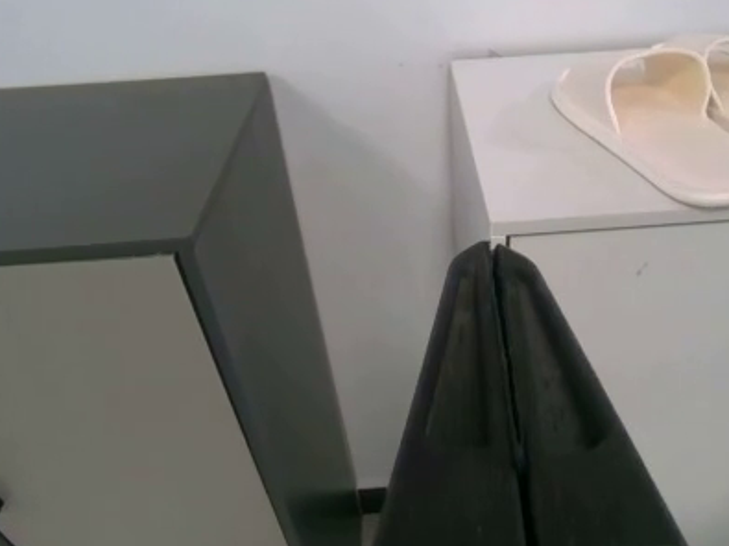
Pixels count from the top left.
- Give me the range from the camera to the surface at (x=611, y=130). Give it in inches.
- The surface at (x=611, y=130) sits about 12.1 in away.
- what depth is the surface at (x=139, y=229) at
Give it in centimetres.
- About 29.0 cm from the camera.
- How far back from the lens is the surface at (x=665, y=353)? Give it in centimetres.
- The surface at (x=665, y=353) sits about 32.1 cm away.
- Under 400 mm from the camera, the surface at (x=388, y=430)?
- nope
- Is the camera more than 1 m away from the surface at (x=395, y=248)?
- nope
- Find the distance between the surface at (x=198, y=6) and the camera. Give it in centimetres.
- Depth: 42.8 cm.
